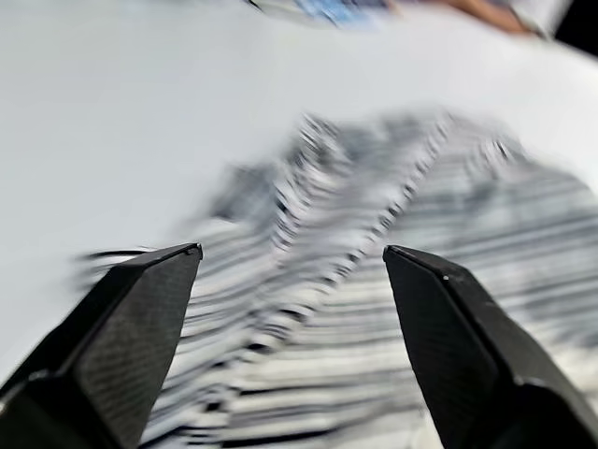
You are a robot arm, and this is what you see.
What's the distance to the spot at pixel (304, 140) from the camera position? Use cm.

24.3 cm

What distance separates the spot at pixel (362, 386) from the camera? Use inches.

5.4 in

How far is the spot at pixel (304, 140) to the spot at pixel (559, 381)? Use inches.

8.9 in

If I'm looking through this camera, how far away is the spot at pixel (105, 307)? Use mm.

58 mm

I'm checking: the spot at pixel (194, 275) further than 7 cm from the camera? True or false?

true

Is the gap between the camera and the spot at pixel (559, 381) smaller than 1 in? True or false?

false

